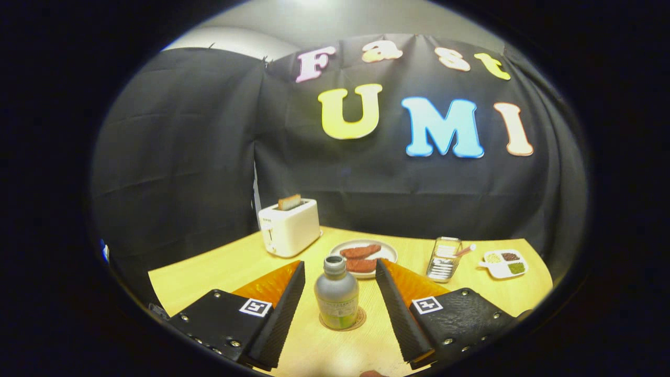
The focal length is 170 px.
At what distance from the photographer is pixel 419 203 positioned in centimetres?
60.9

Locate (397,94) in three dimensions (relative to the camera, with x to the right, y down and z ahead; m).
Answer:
(0.241, -0.478, 0.562)

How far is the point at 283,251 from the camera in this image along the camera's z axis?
0.482 metres

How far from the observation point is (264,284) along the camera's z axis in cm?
9.5

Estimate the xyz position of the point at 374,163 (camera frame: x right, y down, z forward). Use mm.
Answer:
(143, -149, 671)

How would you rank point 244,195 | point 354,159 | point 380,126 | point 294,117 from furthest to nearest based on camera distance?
point 244,195 → point 294,117 → point 354,159 → point 380,126

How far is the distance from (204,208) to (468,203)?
1.251 metres

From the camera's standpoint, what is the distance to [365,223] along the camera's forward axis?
736 millimetres

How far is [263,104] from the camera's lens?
0.938 metres

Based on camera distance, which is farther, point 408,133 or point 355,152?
point 355,152

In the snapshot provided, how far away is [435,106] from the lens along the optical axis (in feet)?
1.646

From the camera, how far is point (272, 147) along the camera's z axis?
944mm

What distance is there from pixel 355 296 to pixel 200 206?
950 millimetres

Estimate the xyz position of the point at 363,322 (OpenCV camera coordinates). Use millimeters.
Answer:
(41, 249, 212)

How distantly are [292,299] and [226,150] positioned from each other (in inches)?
41.59

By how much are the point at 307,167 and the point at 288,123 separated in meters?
0.326

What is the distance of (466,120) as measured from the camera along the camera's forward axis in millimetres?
453

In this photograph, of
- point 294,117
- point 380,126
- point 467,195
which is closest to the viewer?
point 467,195

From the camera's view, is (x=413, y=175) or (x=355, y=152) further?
(x=355, y=152)

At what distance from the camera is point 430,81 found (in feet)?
1.575

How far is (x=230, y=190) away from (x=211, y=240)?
36.4 cm

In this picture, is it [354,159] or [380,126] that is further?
[354,159]

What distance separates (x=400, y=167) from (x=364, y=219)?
29.6 centimetres
